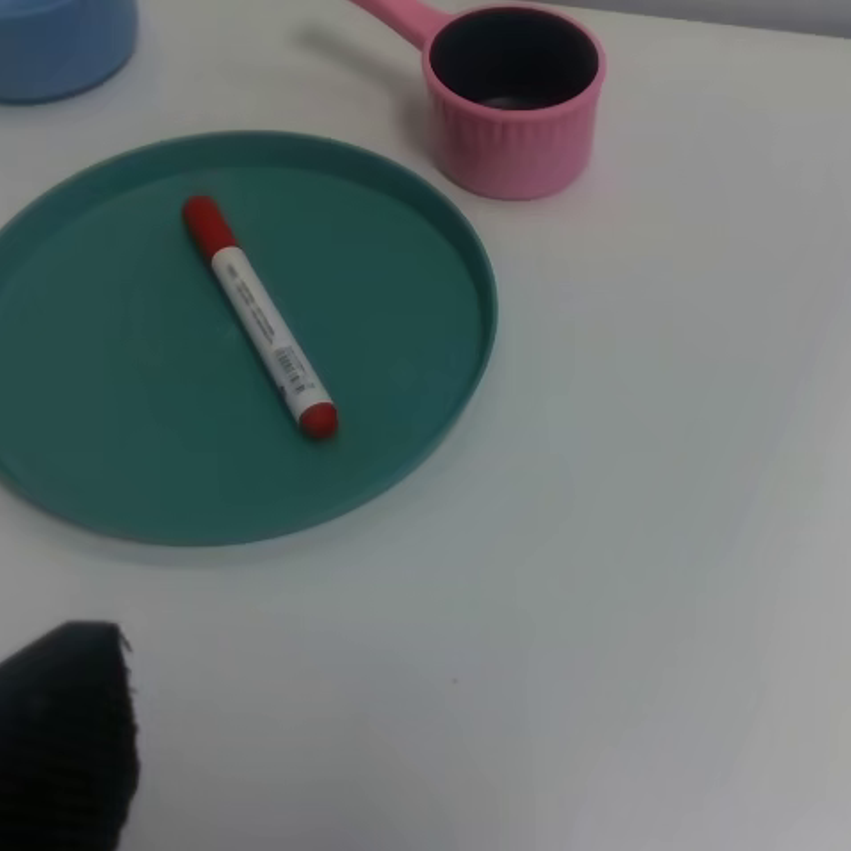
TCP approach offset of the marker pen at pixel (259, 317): 0.355 m.
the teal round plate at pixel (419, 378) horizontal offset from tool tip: Left: 0.055 m.
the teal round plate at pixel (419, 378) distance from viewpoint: 0.478 m.
